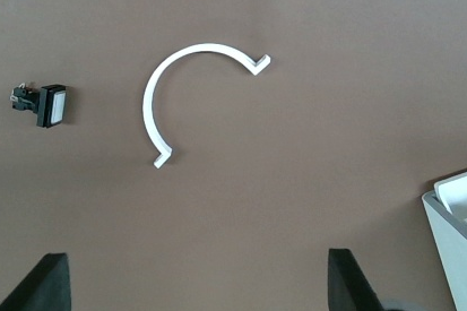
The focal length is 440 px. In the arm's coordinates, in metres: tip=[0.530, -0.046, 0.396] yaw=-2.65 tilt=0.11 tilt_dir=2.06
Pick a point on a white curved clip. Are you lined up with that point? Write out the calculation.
White curved clip: at (216, 49)
Going straight down, the gripper lands at: (220, 80)
Offset right in the picture ≈ -0.003 m
Offset up in the picture ≈ 0.040 m
Picture right, in the arm's axes = (cos(yaw), sin(yaw)) = (cos(-2.65), sin(-2.65)) = (-0.882, -0.472)
Picture up, in the arm's axes = (-sin(yaw), cos(yaw)) = (0.472, -0.882)
Move = offset right · picture right + offset up · picture up = -0.003 · (-0.882, -0.472) + 0.040 · (0.472, -0.882) = (0.022, -0.034) m
Target = tip + move = (0.530, -0.046) + (0.022, -0.034) = (0.552, -0.080) m
Length of the move = √(0.022² + (-0.034)²) = 0.040 m
Lined up (within 0.02 m)? 0.040 ≥ 0.02, so no
